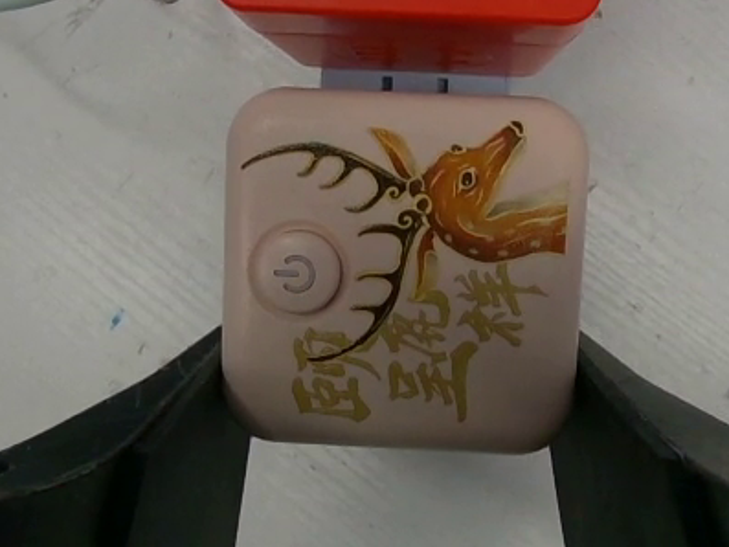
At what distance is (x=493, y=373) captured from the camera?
0.11m

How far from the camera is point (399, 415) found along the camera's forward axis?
11.2cm

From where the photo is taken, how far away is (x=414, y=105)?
0.11 metres

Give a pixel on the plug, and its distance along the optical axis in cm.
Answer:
(403, 267), 10.9 cm

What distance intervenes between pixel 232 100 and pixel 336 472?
0.11 m

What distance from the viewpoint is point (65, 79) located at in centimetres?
20.0

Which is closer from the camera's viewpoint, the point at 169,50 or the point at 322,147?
the point at 322,147

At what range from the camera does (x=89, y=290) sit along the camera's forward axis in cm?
20.6

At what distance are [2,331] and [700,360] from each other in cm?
19.4

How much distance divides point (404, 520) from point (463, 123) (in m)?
0.13

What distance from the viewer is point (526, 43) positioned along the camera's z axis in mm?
114

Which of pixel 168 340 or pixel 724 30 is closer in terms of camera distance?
pixel 724 30

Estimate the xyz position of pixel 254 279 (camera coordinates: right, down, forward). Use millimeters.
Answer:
(-17, 1, 112)

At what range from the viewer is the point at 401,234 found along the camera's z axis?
0.355 feet

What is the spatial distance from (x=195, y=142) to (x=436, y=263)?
111 mm

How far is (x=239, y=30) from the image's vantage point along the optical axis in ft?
0.63

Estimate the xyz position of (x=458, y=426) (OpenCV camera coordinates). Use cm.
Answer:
(1.5, 2.4, 11.2)
